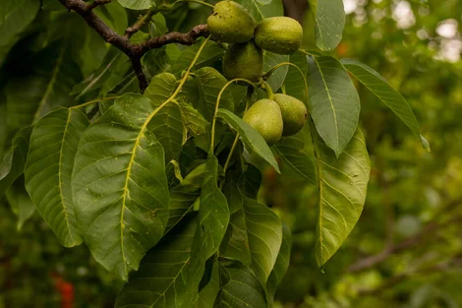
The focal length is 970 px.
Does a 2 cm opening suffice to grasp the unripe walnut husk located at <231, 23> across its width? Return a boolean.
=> False
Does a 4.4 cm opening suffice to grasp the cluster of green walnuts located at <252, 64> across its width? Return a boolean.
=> False
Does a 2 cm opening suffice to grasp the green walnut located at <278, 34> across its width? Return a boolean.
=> False
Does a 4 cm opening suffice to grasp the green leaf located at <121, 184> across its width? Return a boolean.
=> False
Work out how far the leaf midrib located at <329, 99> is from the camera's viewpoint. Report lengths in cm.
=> 93.3 cm.
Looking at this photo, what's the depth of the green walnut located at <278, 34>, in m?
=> 0.893 m.
